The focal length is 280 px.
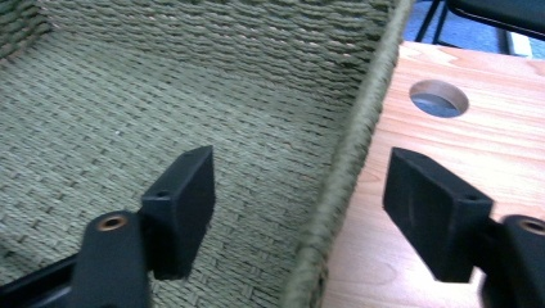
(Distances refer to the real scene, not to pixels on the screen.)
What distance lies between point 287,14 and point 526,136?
0.21 meters

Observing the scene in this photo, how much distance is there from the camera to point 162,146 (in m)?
0.23

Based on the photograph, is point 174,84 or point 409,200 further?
point 174,84

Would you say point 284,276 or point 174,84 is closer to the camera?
point 284,276

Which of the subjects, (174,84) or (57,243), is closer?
(57,243)

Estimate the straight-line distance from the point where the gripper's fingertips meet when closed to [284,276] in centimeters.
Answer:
8.3

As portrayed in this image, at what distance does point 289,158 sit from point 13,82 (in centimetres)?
29.7

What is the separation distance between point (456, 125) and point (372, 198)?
10.6cm

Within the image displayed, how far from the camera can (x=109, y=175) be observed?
0.696 ft

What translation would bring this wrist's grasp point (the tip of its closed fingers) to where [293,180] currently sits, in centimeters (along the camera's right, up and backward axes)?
(0.7, -1.3, -8.9)

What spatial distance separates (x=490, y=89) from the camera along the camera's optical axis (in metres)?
0.25

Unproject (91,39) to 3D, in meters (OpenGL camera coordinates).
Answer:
(-0.210, 0.134, -0.324)

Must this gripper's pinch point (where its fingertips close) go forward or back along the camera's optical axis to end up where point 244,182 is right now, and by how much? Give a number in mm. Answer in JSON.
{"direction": "forward", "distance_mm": 90}

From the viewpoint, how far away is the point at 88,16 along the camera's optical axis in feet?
0.96

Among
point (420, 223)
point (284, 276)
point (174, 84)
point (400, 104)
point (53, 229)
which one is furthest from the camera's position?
point (174, 84)

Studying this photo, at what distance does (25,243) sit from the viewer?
0.605 feet

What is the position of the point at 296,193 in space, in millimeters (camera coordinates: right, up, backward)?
(17, -28, -195)

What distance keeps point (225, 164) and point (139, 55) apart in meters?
0.18

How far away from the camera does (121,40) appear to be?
0.995ft

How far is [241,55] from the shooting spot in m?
0.25

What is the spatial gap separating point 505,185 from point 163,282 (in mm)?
237

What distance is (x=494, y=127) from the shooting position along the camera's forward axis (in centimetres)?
22.6

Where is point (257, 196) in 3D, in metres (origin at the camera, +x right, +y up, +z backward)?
(-0.010, -0.030, -0.195)

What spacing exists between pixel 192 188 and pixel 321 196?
3.7 cm

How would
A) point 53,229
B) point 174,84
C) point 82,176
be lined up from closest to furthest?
1. point 53,229
2. point 82,176
3. point 174,84

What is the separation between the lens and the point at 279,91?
25.5 centimetres

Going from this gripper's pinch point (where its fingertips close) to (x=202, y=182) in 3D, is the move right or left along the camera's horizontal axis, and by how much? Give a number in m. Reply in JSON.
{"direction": "left", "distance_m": 0.031}
